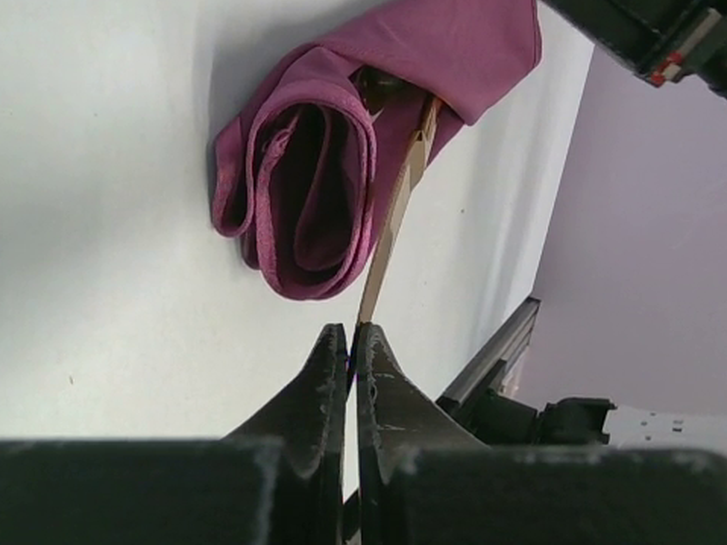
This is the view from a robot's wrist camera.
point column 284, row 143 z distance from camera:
177 mm
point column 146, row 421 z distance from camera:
182 mm
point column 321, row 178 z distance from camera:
200 mm
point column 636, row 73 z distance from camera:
372 mm
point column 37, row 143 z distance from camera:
124 mm
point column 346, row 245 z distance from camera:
212 mm
